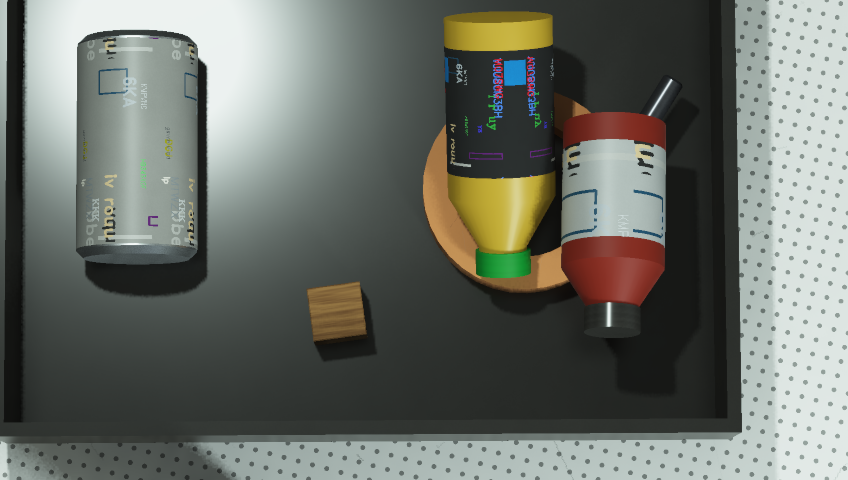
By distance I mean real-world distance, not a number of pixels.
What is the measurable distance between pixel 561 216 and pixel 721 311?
0.112m

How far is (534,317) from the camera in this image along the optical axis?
1.828 metres

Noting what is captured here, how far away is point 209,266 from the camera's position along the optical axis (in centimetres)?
183.0

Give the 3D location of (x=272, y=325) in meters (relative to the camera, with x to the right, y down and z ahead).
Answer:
(-0.084, 0.047, 1.827)

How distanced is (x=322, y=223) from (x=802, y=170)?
0.886ft

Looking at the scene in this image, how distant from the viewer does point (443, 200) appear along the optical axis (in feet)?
5.940

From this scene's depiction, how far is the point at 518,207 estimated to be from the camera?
5.770 ft

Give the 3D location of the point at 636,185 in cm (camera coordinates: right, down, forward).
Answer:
(11.2, -2.9, 174.0)

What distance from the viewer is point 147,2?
1.847 meters

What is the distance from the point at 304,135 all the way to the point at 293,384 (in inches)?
5.49

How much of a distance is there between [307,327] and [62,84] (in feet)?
0.636

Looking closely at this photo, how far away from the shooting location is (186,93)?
1.791 m

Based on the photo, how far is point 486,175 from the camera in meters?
1.754

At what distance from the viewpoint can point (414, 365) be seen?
182.5cm
